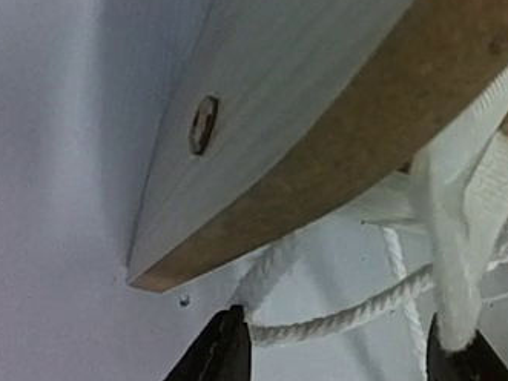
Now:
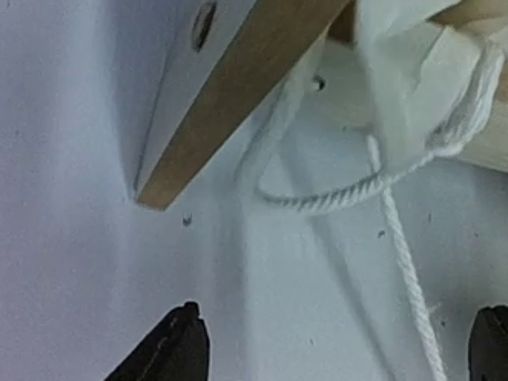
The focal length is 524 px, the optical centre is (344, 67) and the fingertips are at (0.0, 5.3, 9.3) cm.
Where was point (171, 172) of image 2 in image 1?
[166, 274]
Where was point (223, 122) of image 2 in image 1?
[228, 249]
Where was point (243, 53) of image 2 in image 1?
[257, 204]
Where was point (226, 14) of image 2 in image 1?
[235, 131]
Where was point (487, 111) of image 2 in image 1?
out of view
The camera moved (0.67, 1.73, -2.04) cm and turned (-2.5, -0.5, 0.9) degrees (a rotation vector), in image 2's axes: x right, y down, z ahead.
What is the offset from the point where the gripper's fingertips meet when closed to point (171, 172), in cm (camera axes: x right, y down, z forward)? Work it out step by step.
In image 1: (166, 274)
Lens distortion: too large to triangulate
Estimated depth ≈ 15.0 cm
Right of the camera ≈ -5.2 cm
Down from the camera ≈ 3.2 cm
From the fingertips = (right, down, depth) - fingertips = (-5.2, 3.2, 15.0) - (0.0, 5.3, 9.3) = (-5.2, -2.1, 5.7) cm
Is that point where the fingertips would close? no
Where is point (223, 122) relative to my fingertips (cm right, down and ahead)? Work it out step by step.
In image 1: (228, 249)
Lens distortion: too large to triangulate
Estimated depth ≈ 11.7 cm
Right of the camera = (x - centre x) · depth / focal length = (223 - 344) · 11.7 / 524 = -2.7 cm
Down from the camera = (y - centre y) · depth / focal length = (122 - 67) · 11.7 / 524 = 1.2 cm
From the fingertips = (right, down, depth) - fingertips = (-2.7, 1.2, 11.7) - (0.0, 5.3, 9.3) = (-2.7, -4.1, 2.4) cm
Is that point where the fingertips would close? no
